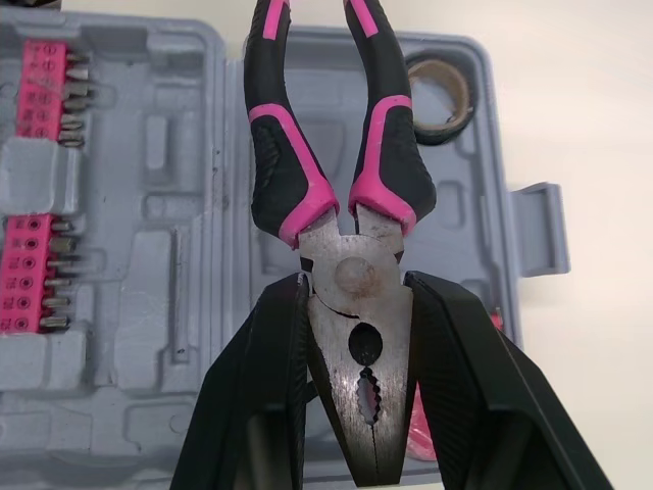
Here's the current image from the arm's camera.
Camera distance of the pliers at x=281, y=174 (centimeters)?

Approximately 9.8 centimeters

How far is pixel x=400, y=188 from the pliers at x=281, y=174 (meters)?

Approximately 0.030 meters

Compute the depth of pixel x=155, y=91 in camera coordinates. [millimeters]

Approximately 181 millimeters

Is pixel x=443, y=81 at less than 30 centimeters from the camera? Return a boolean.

True

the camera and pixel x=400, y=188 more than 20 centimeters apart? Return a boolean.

False

